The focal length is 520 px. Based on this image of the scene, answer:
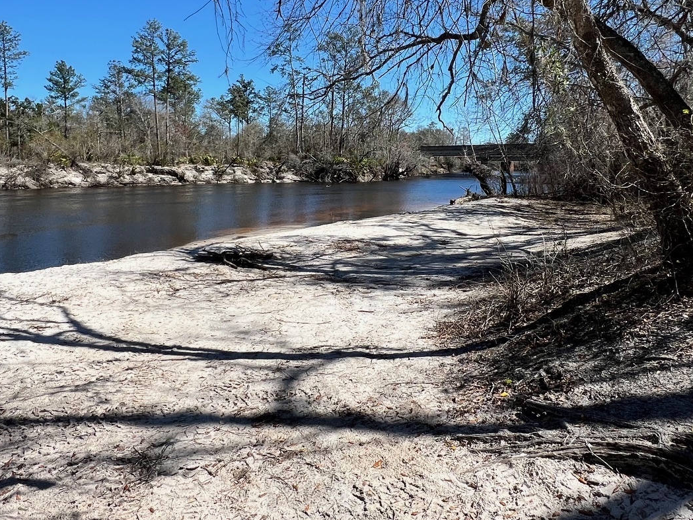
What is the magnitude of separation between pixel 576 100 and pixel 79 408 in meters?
4.16

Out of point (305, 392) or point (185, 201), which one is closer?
point (305, 392)

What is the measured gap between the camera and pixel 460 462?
102 inches

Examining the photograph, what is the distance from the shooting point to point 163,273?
729 cm

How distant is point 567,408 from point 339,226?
8971mm

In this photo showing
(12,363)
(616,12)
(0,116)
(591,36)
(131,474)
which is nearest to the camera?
(131,474)

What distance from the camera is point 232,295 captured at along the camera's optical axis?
618cm

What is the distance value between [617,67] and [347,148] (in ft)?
11.1

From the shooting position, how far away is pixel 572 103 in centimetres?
403

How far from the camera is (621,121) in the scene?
3540 millimetres

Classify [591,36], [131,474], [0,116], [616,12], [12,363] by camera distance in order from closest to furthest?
1. [131,474]
2. [591,36]
3. [12,363]
4. [616,12]
5. [0,116]

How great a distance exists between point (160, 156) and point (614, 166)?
44113 mm

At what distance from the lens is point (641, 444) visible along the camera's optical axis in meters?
2.38

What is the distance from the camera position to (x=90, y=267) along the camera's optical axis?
25.2ft

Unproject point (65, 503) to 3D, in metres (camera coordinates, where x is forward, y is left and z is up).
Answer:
(2.46, 1.24, -1.04)

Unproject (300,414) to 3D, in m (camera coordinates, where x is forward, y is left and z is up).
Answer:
(3.21, 0.27, -0.87)

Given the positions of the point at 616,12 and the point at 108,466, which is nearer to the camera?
the point at 108,466

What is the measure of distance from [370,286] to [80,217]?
57.2 ft

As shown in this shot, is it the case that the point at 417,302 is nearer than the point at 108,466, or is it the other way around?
the point at 108,466

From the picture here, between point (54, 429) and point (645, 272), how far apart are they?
4.16m

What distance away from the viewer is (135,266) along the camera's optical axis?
7665 mm

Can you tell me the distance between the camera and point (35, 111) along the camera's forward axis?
47.0 meters

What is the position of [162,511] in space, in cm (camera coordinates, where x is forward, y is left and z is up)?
(239, 79, -104)
